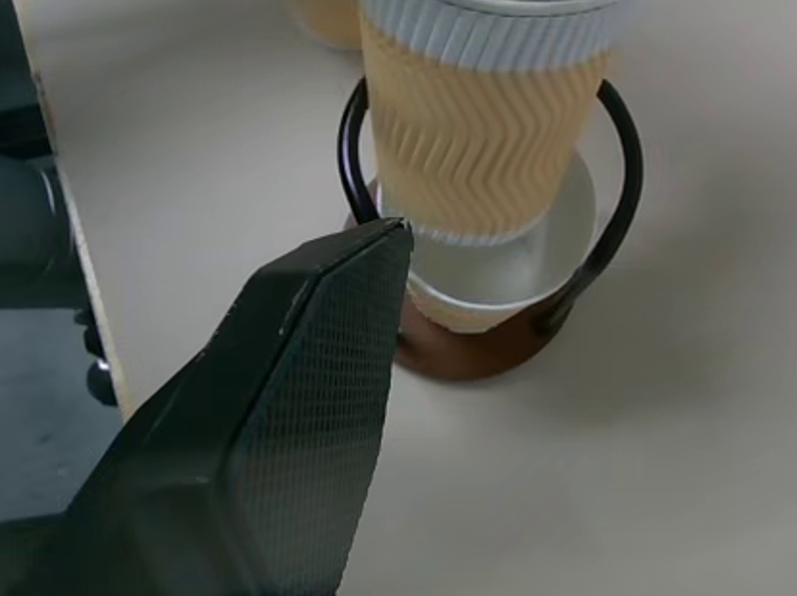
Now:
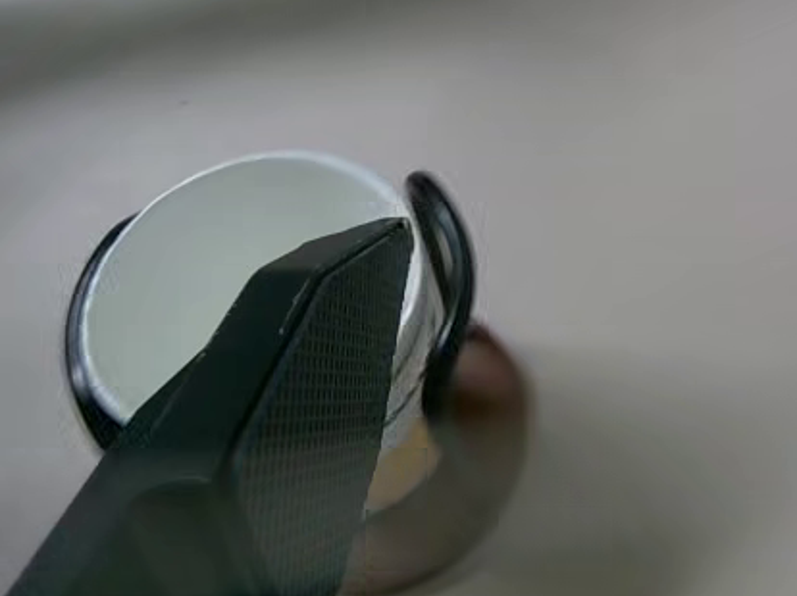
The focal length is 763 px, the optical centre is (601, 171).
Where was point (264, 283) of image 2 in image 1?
on the gripper
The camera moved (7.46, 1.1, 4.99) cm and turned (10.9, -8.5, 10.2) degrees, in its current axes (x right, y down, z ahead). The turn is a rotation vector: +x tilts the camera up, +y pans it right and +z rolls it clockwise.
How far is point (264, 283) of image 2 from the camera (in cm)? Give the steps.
In image 1: it moves with the camera, so can't triangulate
Depth ≈ 7.5 cm
